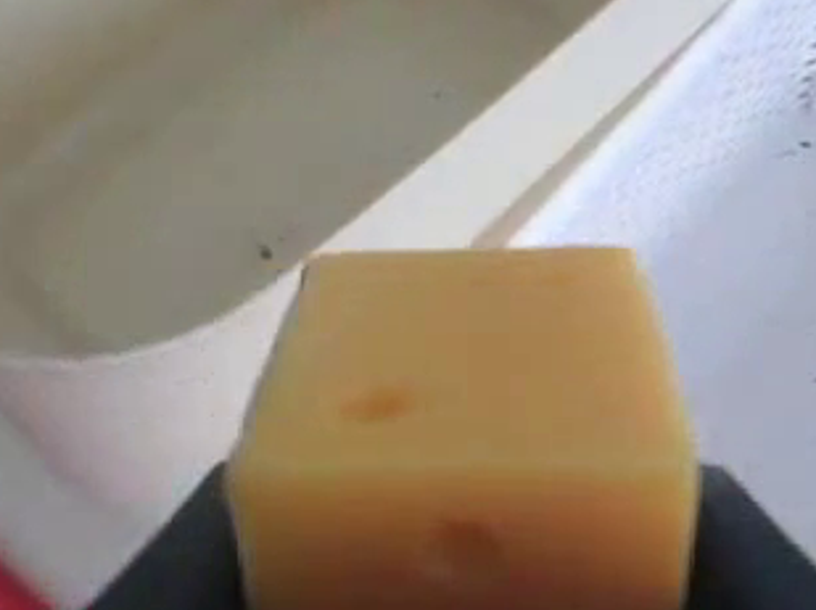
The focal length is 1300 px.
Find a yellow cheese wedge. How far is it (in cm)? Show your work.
Pixel: (463, 471)
Endpoints: (244, 565), (687, 565)
Size in pixels = 687 - 244 = 443 px
True size ≈ 3.2 cm
Distance = focal length · true size / size in pixels = 1300 · 3.2 / 443 = 9.4 cm
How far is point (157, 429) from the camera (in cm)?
25.8
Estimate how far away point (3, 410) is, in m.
0.26
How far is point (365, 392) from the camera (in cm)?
9.7
